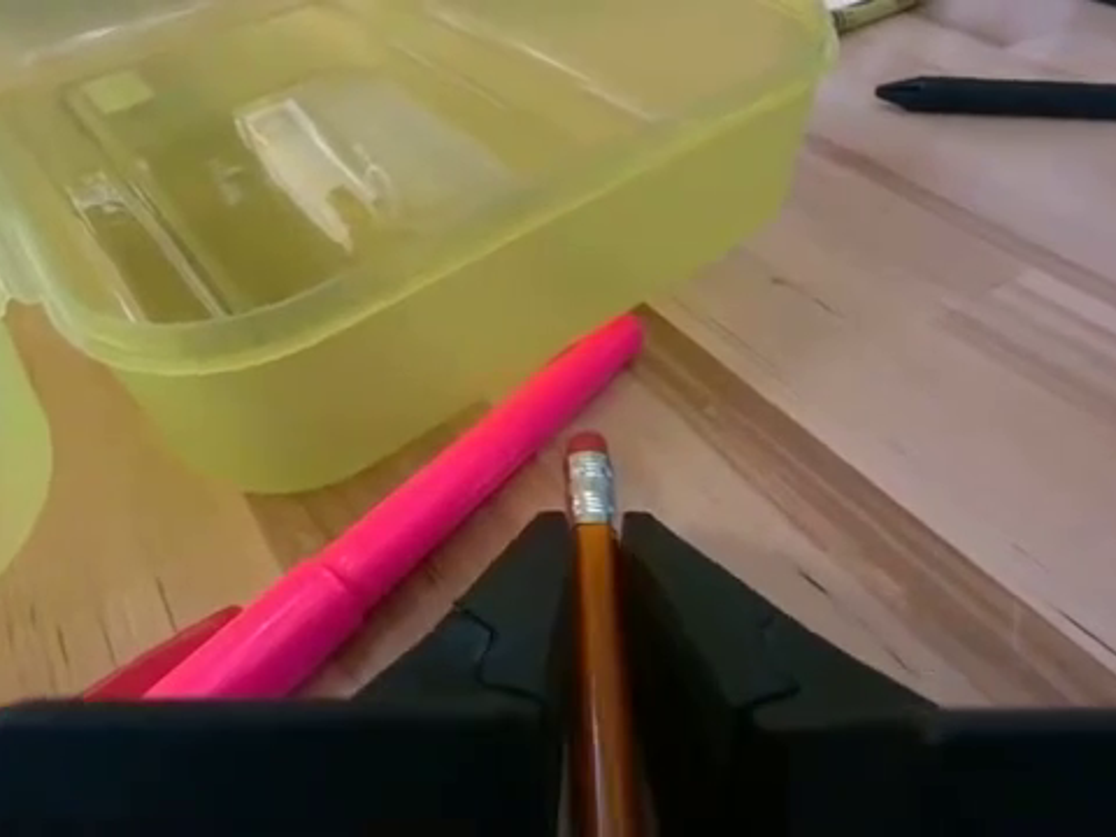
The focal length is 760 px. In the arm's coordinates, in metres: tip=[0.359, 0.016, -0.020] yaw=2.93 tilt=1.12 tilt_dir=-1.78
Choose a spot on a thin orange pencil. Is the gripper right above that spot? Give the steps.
Thin orange pencil: pixel (605, 768)
Going straight down, the gripper lands at: (604, 556)
Error right in the picture ≈ -0.002 m
Error up in the picture ≈ -0.033 m
Picture right, in the arm's axes = (cos(yaw), sin(yaw)) = (cos(2.93), sin(2.93)) = (-0.978, 0.210)
Picture up, in the arm's axes = (-sin(yaw), cos(yaw)) = (-0.210, -0.978)
Move = error right · picture right + error up · picture up = -0.002 · (-0.978, 0.210) + (-0.033) · (-0.210, -0.978) = (0.009, 0.032) m
Target = tip + move = (0.359, 0.016) + (0.009, 0.032) = (0.368, 0.048) m
Distance to move = √(0.009² + 0.032²) = 0.033 m
Lined up (within 0.02 m)? 0.033 ≥ 0.02, so no
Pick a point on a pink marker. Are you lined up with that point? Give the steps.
Pink marker: pixel (268, 649)
Going straight down, the gripper lands at: (604, 556)
Error right in the picture ≈ -0.047 m
Error up in the picture ≈ -0.013 m
Picture right, in the arm's axes = (cos(yaw), sin(yaw)) = (cos(2.93), sin(2.93)) = (-0.978, 0.210)
Picture up, in the arm's axes = (-sin(yaw), cos(yaw)) = (-0.210, -0.978)
Move = error right · picture right + error up · picture up = -0.047 · (-0.978, 0.210) + (-0.013) · (-0.210, -0.978) = (0.049, 0.003) m
Target = tip + move = (0.359, 0.016) + (0.049, 0.003) = (0.408, 0.019) m
Distance to move = √(0.049² + 0.003²) = 0.049 m
Lined up (within 0.02 m)? 0.049 ≥ 0.02, so no
